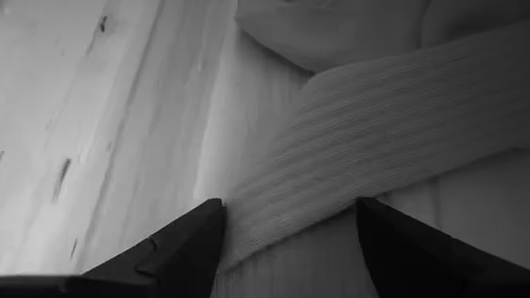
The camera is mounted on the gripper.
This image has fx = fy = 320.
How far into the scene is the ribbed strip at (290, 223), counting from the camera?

3.9 inches.

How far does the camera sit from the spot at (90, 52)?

5.3 inches.

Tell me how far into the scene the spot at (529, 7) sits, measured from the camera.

5.2 inches.

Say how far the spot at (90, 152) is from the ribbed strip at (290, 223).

3.0 inches.

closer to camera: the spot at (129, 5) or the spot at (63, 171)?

The spot at (63, 171).

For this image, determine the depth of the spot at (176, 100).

5.0 inches.

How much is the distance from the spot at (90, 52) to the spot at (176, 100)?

1.8 inches.

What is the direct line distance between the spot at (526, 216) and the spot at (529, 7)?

3.3 inches.

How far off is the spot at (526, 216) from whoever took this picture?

4.4 inches.

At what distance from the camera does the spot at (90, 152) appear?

4.6 inches.

